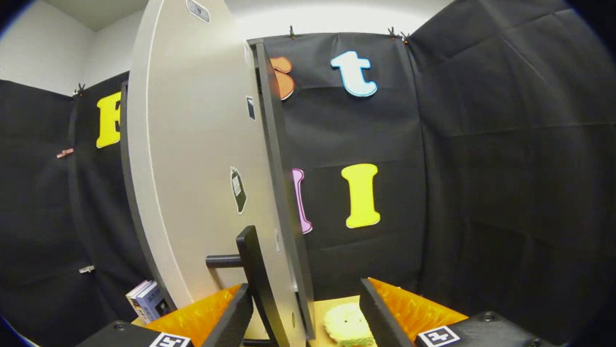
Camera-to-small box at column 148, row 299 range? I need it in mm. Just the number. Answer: 510
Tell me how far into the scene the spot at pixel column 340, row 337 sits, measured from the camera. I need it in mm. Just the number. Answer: 486
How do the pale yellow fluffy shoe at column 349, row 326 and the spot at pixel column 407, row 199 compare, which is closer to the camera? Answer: pale yellow fluffy shoe at column 349, row 326
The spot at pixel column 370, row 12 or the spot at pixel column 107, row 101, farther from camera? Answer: spot at pixel column 370, row 12
